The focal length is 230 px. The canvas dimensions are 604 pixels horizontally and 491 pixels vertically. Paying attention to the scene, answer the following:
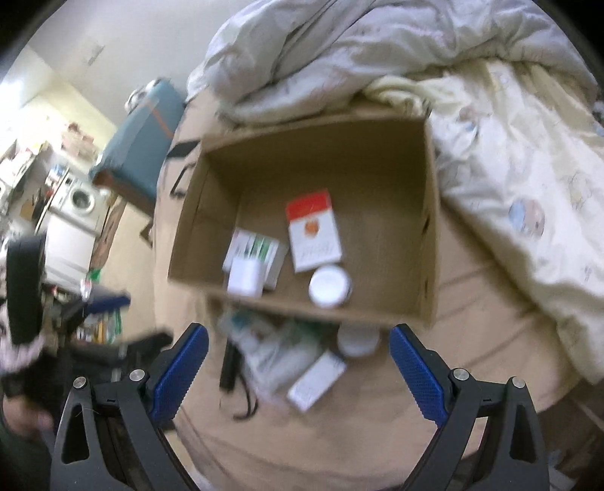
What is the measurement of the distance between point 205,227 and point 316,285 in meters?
0.179

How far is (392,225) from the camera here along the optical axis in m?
0.260

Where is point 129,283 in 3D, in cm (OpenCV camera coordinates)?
(-104.9, 18.1, 113.0)

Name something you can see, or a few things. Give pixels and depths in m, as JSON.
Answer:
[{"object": "small white box", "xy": [315, 382], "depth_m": 0.210}, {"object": "white bottle", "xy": [328, 284], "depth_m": 0.224}, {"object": "white charger block", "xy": [245, 279], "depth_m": 0.264}, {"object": "red-and-white cigarette pack", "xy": [313, 234], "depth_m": 0.273}, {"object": "white-and-green medicine box", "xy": [256, 249], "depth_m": 0.295}, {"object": "white jar", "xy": [357, 340], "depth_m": 0.202}]

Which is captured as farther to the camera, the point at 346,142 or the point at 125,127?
the point at 125,127

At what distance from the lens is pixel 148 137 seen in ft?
1.799

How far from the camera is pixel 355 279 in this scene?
258 mm

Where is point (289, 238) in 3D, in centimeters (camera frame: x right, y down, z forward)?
(-1.5, -2.0, 30.8)

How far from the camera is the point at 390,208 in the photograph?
0.877ft

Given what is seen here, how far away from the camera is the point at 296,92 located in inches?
15.58

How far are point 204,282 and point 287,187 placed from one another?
183mm

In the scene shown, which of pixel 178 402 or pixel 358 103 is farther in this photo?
pixel 358 103

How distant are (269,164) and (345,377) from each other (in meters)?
0.285

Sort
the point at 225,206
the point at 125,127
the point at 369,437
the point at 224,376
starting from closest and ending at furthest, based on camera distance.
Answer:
the point at 369,437 < the point at 224,376 < the point at 225,206 < the point at 125,127

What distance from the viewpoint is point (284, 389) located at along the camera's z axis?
0.789 feet

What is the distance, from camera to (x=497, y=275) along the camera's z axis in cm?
19.4

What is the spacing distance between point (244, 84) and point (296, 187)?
32.6 centimetres

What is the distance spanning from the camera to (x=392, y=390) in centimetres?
19.9
